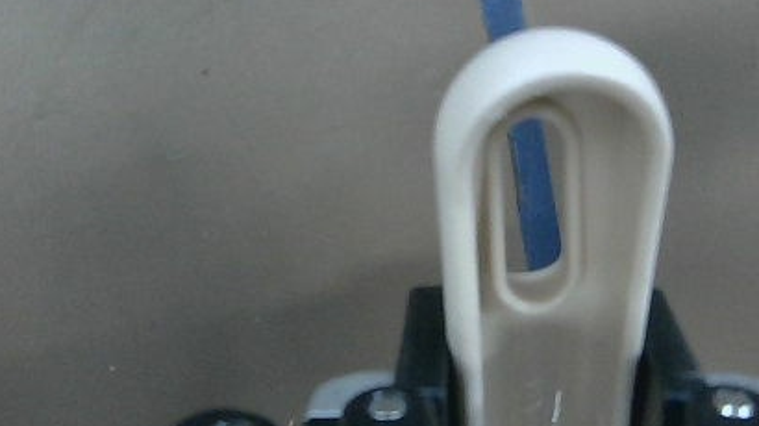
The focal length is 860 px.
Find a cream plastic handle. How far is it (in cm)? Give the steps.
Location: (543, 341)
Endpoints: (447, 307), (647, 307)
Apparent size = 647 - 447 = 200 px
Real size ≈ 3.2 cm
Distance from the camera = focal length * real size / apparent size = 860 * 3.2 / 200 = 13.8 cm
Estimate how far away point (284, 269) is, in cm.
21.9
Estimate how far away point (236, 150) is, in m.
0.213
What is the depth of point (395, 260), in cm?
22.0
